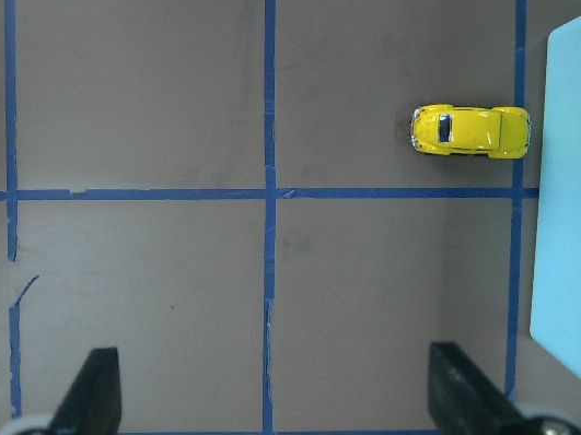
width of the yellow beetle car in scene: 4.2 cm
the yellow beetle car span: 10.5 cm
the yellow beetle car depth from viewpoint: 45.1 cm
